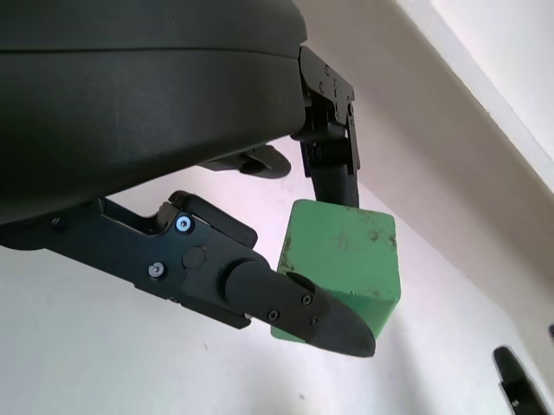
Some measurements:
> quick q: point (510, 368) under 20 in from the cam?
Yes.
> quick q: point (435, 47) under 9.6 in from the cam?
No.
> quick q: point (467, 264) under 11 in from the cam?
No.
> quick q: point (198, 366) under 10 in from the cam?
Yes.
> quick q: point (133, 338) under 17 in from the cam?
Yes.
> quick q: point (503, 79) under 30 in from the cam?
Yes.
